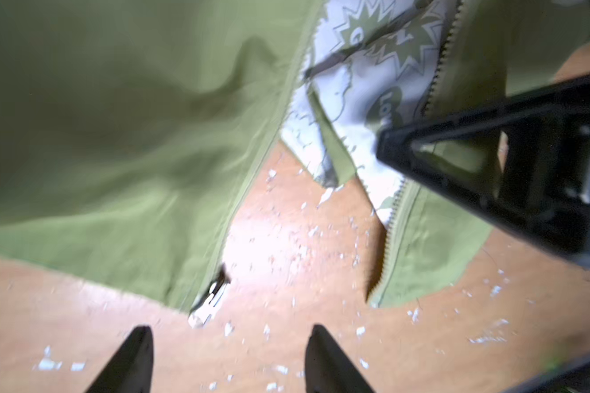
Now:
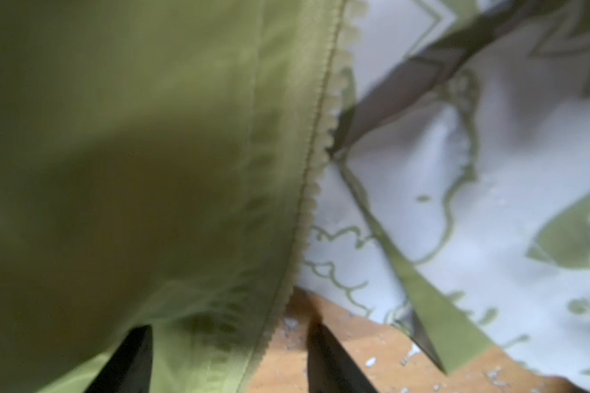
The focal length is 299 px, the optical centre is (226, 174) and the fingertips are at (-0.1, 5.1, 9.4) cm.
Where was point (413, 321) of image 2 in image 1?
[327, 160]
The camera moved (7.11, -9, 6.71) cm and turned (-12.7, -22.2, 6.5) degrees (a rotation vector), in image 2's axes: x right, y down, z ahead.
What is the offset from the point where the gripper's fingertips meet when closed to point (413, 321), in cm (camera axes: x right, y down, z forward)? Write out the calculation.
Match in image 1: (327, 160)
Lens distortion: small
Without the rotation = (327, 160) rotated by (12.7, 22.2, -6.5) degrees = (487, 55)
Parallax in y = 55 - 321 = -266 px
Pixels from centre = 55 - 174 = -119 px
Depth = (focal length × move down - pixels from centre × move ahead) / parallax = (299 × (-9) - (-119) × 6.71) / (-266) = (-2691 - (-798.49)) / (-266) = -1892.51 / (-266) = 7.1 cm
Right of the camera ≈ 4.4 cm
Down from the camera ≈ 3.2 cm
Offset = (right, down, depth) - fingertips = (4.4, 3.2, 7.1) - (-0.1, 5.1, 9.4) = (4.5, -1.9, -2.3) cm
Between the fingers? no
